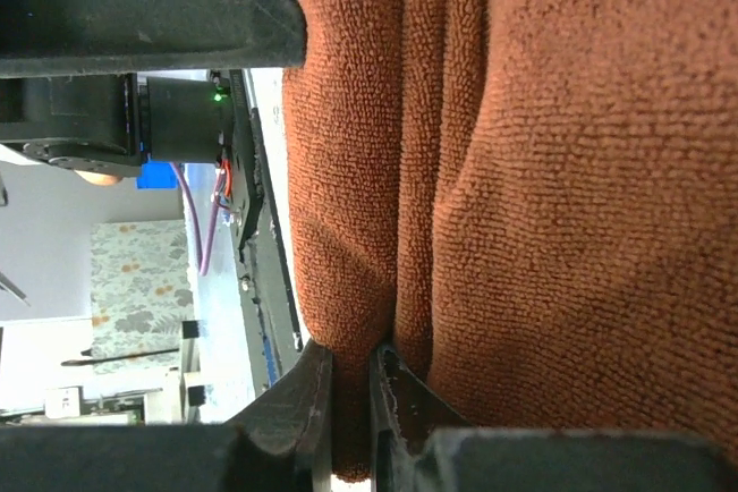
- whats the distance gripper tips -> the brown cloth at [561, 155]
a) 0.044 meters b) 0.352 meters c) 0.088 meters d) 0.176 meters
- c
